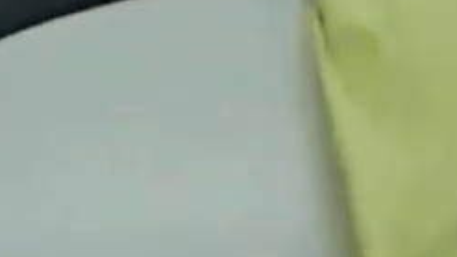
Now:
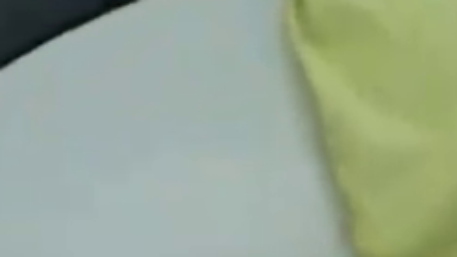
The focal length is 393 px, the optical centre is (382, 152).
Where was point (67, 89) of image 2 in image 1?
[90, 61]
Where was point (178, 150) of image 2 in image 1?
[195, 137]
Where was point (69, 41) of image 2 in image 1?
[96, 15]
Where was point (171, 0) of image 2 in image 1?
out of view
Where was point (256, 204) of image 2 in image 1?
[263, 196]
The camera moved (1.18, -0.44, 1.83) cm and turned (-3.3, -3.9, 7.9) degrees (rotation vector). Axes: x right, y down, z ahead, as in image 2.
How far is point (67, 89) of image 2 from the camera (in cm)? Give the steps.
Match in image 1: (90, 61)
Lens distortion: too large to triangulate
Estimated depth ≈ 14.7 cm
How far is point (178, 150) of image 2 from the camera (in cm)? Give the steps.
Match in image 1: (195, 137)
Lens distortion: too large to triangulate
Estimated depth ≈ 14.6 cm
